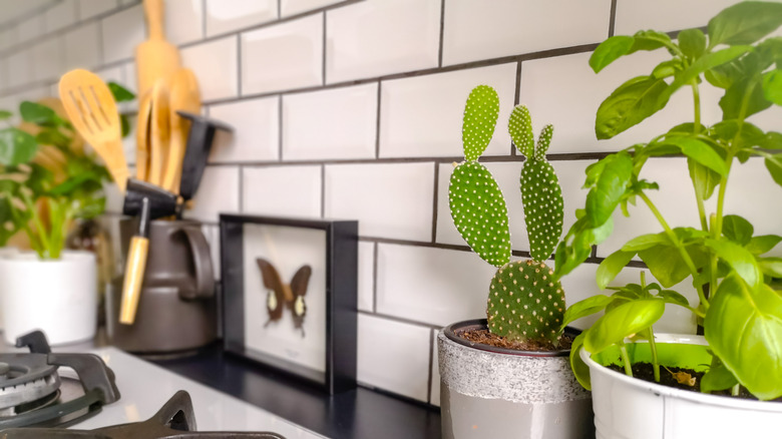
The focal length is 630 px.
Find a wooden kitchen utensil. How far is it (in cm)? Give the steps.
Pixel: (179, 124)
Endpoints: (170, 190), (186, 68)
Span in pixels = √((186 - 170)² + (190 - 68)²) = 123 px
Real span ≈ 17.0 cm
Depth = focal length · real span / span in pixels = 630 · 17.0 / 123 = 87.1 cm
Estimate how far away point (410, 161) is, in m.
0.69
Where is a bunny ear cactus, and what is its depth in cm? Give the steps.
Pixel: (489, 224)
Endpoints: (483, 85), (533, 340)
Span in pixels = √((533 - 483)² + (340 - 85)²) = 260 px
Real span ≈ 21.6 cm
Depth = focal length · real span / span in pixels = 630 · 21.6 / 260 = 52.3 cm
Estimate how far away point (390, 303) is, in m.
0.71
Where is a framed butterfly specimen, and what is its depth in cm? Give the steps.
Pixel: (292, 295)
Endpoints: (260, 216), (332, 393)
Span in pixels = √((332 - 260)² + (393 - 216)²) = 191 px
Real span ≈ 24.2 cm
Depth = focal length · real span / span in pixels = 630 · 24.2 / 191 = 79.8 cm
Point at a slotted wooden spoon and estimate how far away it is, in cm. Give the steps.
Pixel: (95, 119)
Endpoints: (72, 70), (124, 190)
Span in pixels = √((124 - 72)² + (190 - 70)²) = 131 px
Real span ≈ 17.3 cm
Depth = focal length · real span / span in pixels = 630 · 17.3 / 131 = 83.2 cm
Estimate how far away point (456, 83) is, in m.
0.65
